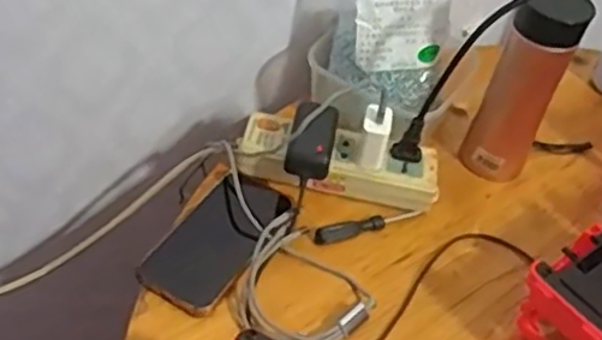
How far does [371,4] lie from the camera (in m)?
0.721

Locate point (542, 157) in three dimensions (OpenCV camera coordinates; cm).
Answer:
(25.1, -1.3, 80.4)

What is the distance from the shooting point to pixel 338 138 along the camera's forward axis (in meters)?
0.730

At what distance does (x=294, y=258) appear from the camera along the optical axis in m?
0.663

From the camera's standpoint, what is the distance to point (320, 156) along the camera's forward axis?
2.224 feet

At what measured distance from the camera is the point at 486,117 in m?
0.740

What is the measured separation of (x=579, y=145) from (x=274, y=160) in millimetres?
341

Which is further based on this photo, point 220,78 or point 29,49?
point 220,78

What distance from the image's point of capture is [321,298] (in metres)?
0.644

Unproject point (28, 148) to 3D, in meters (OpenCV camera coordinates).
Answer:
(-0.262, -0.021, 0.722)

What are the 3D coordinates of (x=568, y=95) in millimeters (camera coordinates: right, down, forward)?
(317, -88, 912)

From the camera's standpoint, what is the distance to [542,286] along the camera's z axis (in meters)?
0.573

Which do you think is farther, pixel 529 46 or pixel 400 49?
pixel 400 49

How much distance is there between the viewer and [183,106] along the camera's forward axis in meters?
0.783

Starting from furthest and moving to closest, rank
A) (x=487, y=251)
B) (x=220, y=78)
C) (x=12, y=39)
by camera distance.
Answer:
(x=220, y=78), (x=487, y=251), (x=12, y=39)

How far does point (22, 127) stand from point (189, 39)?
17.8 centimetres

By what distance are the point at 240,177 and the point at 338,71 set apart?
6.03 inches

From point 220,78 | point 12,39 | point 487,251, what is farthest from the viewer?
point 220,78

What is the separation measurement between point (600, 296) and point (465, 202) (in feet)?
0.625

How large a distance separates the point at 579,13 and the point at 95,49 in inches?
16.65

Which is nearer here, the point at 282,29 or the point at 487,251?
the point at 487,251

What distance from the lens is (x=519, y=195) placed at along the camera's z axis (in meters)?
0.767

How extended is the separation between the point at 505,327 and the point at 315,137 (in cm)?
22.6
